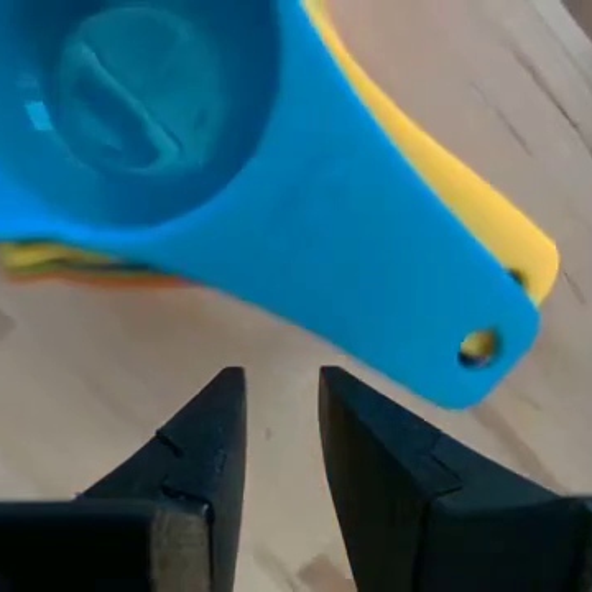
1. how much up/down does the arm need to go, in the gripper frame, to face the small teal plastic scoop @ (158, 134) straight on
In the gripper's frame, the small teal plastic scoop @ (158, 134) sits relative to its pointing line, up or down, at 49 millimetres up.
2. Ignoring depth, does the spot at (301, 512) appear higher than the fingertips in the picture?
No.
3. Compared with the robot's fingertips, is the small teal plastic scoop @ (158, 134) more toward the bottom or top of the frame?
The small teal plastic scoop @ (158, 134) is closer to the top edge than the robot's fingertips.
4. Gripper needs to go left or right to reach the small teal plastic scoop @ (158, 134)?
For alignment with the small teal plastic scoop @ (158, 134), the direction of travel is left.
